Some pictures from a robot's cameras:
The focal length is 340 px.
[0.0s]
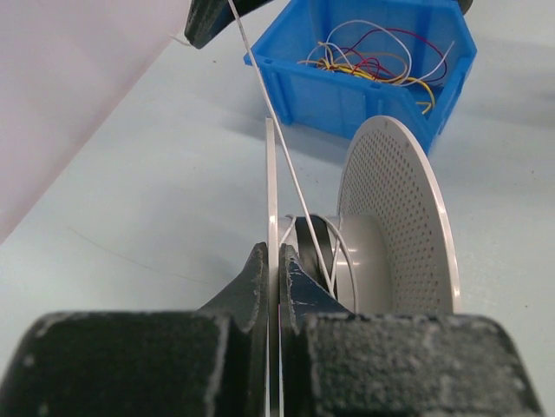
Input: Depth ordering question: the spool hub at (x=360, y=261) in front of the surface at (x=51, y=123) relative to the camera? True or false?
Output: True.
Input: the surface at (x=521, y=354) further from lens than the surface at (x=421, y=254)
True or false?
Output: True.
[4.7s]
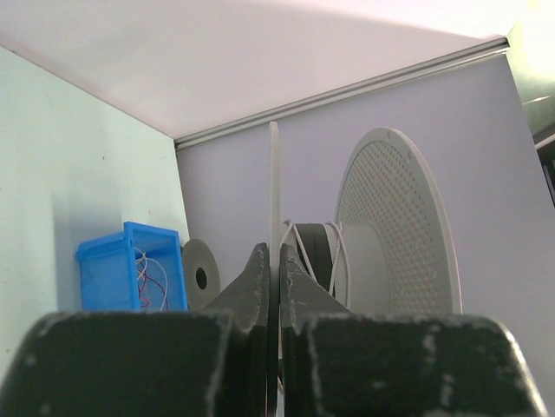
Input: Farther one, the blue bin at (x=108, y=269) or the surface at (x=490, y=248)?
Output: The surface at (x=490, y=248).
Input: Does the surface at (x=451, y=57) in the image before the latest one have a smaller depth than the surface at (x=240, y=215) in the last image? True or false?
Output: True.
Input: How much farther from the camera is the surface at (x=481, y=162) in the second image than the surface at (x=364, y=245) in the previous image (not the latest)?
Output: 0.687 meters.
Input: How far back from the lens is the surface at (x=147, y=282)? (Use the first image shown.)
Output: Approximately 0.421 meters.
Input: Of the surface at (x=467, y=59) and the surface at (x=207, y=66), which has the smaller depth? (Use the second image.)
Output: The surface at (x=207, y=66).
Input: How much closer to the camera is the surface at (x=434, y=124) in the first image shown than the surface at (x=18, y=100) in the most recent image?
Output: 0.158 meters.
